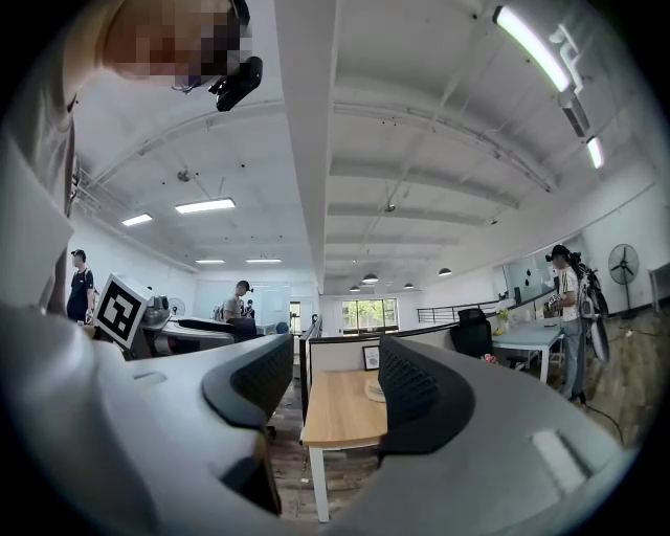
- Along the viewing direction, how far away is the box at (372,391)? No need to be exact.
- The depth is 0.7 m.
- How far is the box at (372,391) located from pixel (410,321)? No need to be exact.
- Roughly 7.2 m.
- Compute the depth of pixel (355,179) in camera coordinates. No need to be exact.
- The depth is 3.1 m.
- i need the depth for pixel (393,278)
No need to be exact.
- 7.5 m from the camera.
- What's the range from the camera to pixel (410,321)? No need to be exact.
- The depth is 6.8 m.
